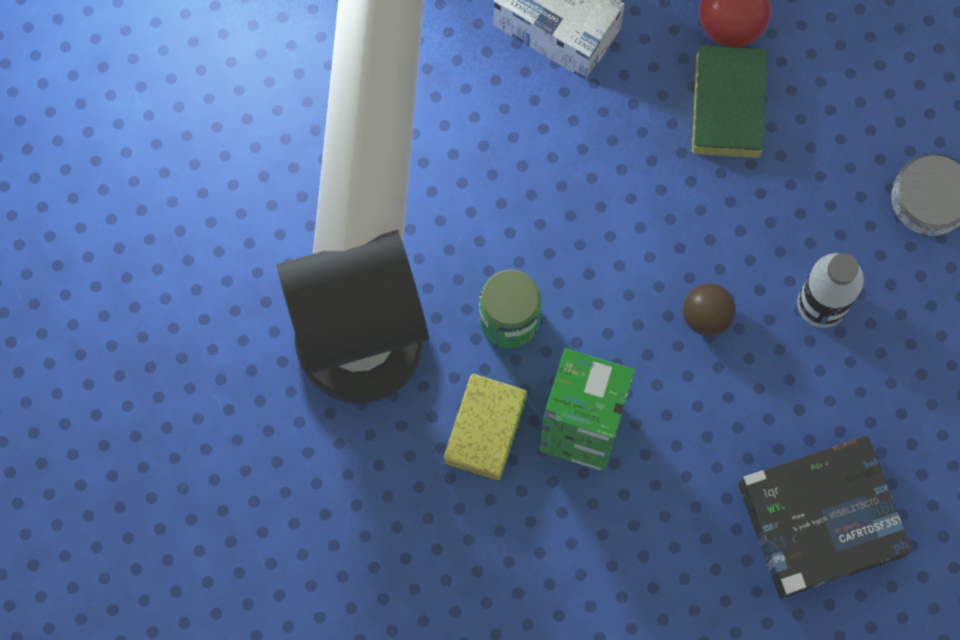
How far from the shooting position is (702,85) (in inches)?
98.44

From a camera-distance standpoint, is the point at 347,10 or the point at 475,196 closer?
the point at 347,10

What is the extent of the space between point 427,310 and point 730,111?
392 millimetres

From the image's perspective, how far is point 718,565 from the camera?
241.4cm

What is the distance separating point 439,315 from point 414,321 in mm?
465

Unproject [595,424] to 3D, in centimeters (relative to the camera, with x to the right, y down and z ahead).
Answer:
(11.3, 10.2, 225.0)

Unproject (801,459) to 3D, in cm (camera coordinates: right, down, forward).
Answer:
(33.3, 14.4, 238.7)

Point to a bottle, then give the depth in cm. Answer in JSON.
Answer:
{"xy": [830, 290], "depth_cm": 235.5}

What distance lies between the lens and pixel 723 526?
2.423 m

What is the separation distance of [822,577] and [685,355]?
0.923 feet

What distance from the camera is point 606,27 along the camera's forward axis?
8.100ft

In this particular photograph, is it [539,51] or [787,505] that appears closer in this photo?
[787,505]

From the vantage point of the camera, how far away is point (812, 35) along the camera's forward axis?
254.7cm

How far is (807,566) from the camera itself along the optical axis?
2362 mm

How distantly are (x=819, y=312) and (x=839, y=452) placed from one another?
14.9 cm

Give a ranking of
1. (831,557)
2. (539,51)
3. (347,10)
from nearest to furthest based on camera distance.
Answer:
(347,10)
(831,557)
(539,51)

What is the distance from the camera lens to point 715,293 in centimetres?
242.5

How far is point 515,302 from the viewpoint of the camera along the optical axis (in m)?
2.375

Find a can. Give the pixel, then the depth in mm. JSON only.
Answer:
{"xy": [928, 194], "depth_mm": 2469}
